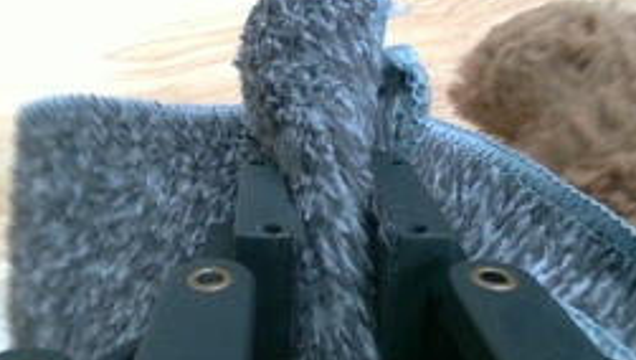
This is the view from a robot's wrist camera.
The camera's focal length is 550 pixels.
Input: Looking at this photo, what's the depth of the point at column 356, row 13? Give it in centimetres. Answer in JSON.
Output: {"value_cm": 12.1}
Input: Of the point at column 140, row 26 and the point at column 262, row 237, which is a longer way from the camera? Answer in JSON.
Output: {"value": "point at column 140, row 26"}
Input: Say which is nearer to the lens: the point at column 310, row 130 or the point at column 67, row 36. Answer in JSON.
Output: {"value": "point at column 310, row 130"}
Input: Please tell me the depth of the point at column 300, row 275 as seen from the camera. Give it in centimetres. Answer in JSON.
Output: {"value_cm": 8.8}
